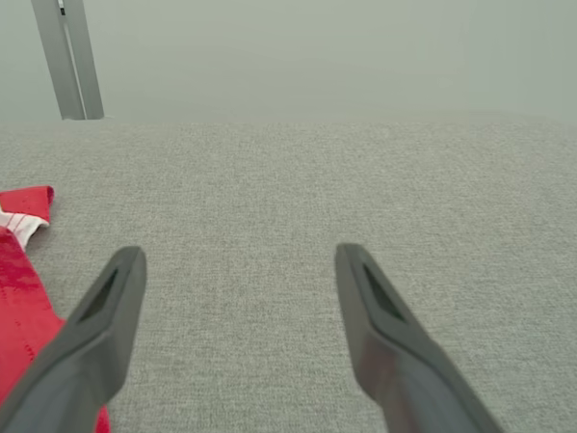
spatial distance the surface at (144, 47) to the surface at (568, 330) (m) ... 0.68
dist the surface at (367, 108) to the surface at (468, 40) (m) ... 0.18
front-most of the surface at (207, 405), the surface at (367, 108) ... surface at (207, 405)
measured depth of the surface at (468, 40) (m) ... 0.81
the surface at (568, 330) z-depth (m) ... 0.25
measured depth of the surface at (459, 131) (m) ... 0.45
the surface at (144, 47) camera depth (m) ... 0.73
